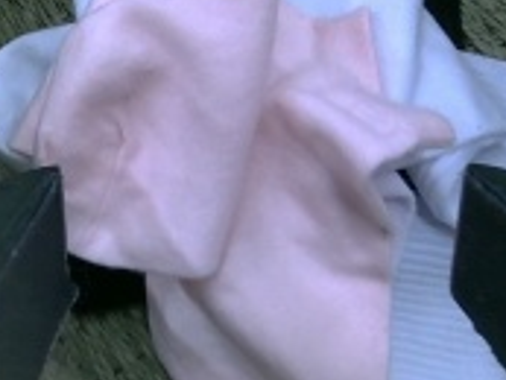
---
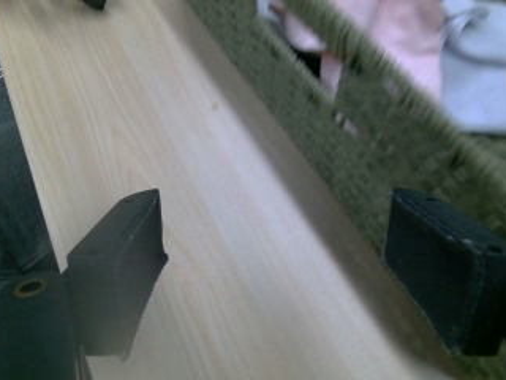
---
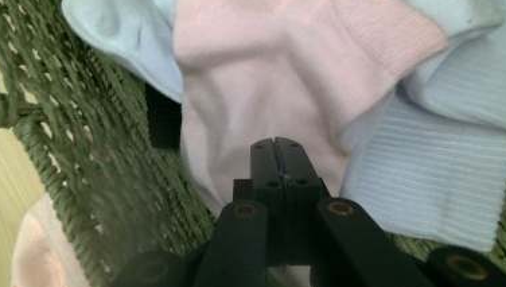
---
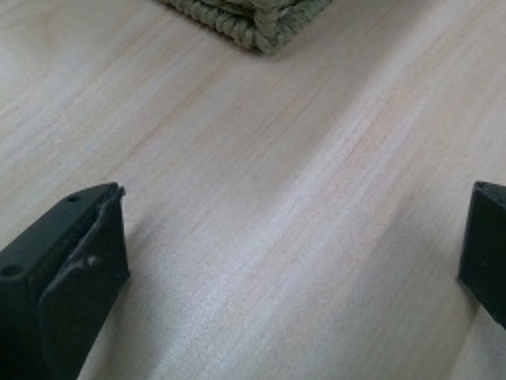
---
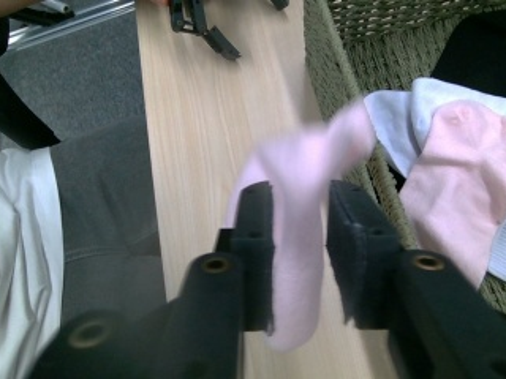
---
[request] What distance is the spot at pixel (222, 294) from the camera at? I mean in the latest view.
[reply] 63 millimetres
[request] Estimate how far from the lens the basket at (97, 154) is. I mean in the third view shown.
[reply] 125 millimetres
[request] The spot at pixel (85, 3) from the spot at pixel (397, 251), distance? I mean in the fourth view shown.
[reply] 135 millimetres
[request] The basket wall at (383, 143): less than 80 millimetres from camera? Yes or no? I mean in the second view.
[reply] no
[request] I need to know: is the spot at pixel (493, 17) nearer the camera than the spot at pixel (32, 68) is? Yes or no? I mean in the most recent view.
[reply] yes
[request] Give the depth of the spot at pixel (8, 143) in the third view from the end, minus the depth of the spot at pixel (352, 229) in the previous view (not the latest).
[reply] 81 millimetres
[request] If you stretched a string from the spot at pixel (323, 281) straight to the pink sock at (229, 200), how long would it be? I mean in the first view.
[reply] 37 millimetres
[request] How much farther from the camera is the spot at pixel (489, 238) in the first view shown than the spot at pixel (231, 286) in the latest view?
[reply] 30 millimetres
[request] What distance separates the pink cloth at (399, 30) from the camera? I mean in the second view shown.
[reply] 231 millimetres
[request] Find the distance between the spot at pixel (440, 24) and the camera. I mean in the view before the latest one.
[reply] 146 millimetres
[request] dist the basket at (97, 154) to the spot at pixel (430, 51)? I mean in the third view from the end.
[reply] 132 millimetres
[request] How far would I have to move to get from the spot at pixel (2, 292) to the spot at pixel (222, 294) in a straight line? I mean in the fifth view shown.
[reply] 397 millimetres
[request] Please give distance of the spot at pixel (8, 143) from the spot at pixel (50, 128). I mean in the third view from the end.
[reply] 124 millimetres
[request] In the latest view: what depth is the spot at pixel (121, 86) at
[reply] 1213 millimetres
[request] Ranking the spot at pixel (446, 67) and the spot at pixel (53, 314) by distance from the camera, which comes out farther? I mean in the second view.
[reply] the spot at pixel (446, 67)
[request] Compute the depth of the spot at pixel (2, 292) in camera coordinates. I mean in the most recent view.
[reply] 360 millimetres
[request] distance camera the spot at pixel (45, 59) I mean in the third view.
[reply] 126 millimetres
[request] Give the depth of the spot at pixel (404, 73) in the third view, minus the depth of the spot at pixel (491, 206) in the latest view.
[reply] -155 millimetres
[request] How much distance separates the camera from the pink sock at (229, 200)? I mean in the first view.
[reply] 176 millimetres
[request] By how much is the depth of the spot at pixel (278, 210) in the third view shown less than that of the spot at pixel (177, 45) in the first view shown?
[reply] 81 millimetres
